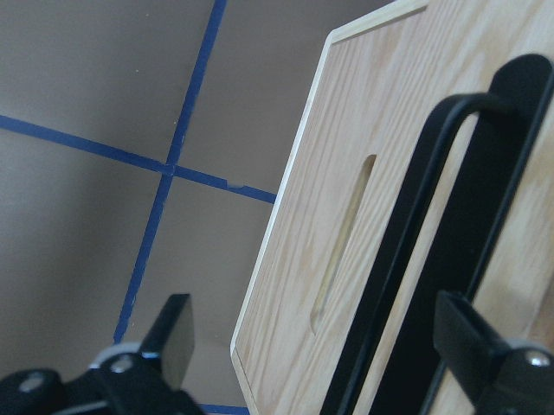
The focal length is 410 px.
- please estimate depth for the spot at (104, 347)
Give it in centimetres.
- 38.3 centimetres
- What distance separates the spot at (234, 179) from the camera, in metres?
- 0.384 metres
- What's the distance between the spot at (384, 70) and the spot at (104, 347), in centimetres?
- 34.6 centimetres
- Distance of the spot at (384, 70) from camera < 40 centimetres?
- yes
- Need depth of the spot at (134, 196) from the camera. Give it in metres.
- 0.362 metres
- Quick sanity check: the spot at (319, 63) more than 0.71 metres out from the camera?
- no
